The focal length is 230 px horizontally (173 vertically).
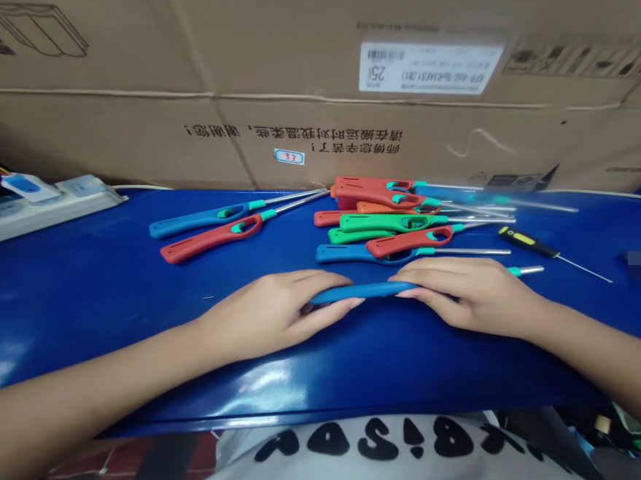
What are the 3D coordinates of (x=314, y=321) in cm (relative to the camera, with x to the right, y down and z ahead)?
(-0.4, 9.0, 19.3)

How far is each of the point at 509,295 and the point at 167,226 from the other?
1.344 ft

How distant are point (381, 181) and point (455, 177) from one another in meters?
0.131

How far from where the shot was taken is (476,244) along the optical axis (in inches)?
11.74

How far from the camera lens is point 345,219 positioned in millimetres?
320

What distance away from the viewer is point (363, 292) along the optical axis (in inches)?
8.20

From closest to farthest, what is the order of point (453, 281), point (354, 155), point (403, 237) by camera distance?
1. point (453, 281)
2. point (403, 237)
3. point (354, 155)

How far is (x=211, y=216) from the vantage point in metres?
0.369

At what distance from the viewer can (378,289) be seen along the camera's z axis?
20.8 cm

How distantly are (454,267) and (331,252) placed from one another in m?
0.153

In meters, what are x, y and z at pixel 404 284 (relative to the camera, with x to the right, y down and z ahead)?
(0.078, 0.055, 0.205)

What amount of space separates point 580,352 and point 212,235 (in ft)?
1.352

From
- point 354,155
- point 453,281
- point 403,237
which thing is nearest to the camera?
point 453,281

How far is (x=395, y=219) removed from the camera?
31.3cm

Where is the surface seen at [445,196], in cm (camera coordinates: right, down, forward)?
(20.8, -9.7, 36.2)

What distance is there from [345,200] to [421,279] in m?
0.222

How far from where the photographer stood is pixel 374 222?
0.313 metres

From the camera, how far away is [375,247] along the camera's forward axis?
278mm

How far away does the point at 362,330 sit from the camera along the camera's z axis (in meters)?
0.222

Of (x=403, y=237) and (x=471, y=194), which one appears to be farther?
(x=471, y=194)

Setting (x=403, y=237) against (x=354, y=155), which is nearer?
(x=403, y=237)

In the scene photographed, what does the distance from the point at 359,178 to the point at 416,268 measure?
25.0 centimetres
